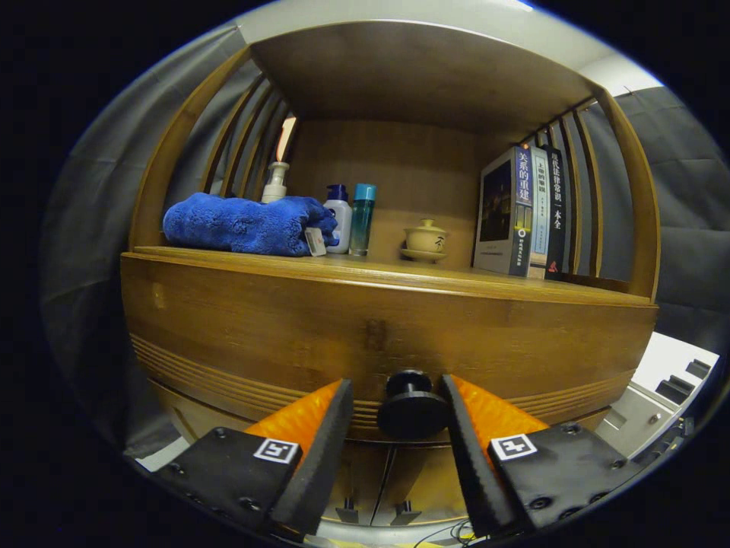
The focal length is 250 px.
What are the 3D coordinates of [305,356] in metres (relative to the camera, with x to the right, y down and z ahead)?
(-0.041, 0.062, 0.151)

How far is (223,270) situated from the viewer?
6.03 inches

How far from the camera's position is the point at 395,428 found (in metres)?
0.11

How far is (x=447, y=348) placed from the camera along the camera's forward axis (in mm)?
143

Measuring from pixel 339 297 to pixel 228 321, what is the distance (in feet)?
0.29

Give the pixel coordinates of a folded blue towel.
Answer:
(238, 223)

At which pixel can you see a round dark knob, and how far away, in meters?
[411, 409], 0.110 meters

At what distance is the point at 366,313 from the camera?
0.15 metres

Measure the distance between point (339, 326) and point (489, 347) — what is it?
100mm

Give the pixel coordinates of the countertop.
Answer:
(390,270)

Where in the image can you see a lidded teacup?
(426, 240)

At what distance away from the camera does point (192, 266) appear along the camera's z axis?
0.507 feet

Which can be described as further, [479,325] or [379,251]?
[379,251]

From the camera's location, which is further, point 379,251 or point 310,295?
point 379,251

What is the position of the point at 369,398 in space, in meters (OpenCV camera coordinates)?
(0.001, 0.096, 0.146)

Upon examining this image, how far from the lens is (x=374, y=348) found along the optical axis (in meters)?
0.15

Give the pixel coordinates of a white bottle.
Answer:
(338, 218)

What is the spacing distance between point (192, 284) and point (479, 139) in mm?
594

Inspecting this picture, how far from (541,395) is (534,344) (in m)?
0.07

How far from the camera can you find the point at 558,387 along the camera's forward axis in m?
0.14

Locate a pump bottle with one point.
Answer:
(275, 183)

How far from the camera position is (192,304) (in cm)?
15.7
